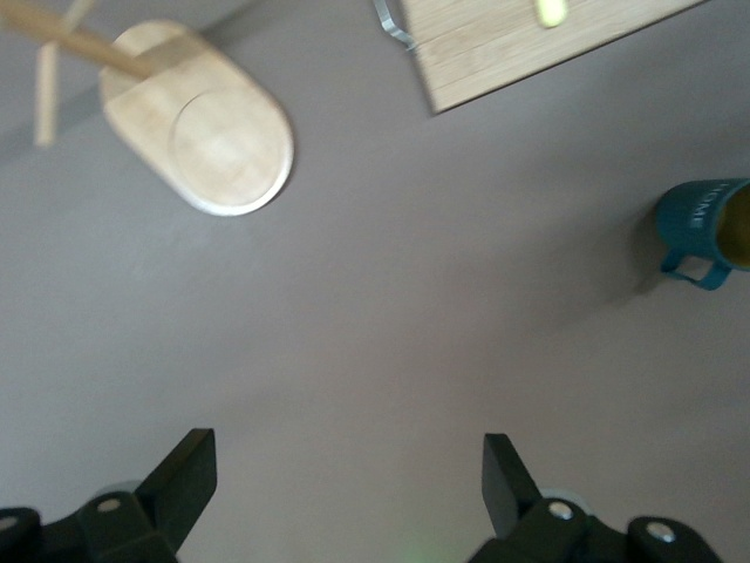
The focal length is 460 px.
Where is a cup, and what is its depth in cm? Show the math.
Location: (704, 214)
Edge pixels: (703, 181), (703, 289)
Span in pixels = 289 - 181 = 108 px
Physical span: about 10.4 cm
Depth = focal length * physical span / span in pixels = 460 * 10.4 / 108 = 44.3 cm
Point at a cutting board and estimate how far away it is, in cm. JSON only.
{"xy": [477, 46], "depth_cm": 44.1}
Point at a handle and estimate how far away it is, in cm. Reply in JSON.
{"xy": [717, 275], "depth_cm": 41.5}
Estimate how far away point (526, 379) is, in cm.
53.2
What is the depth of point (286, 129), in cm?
47.1
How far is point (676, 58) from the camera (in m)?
0.450
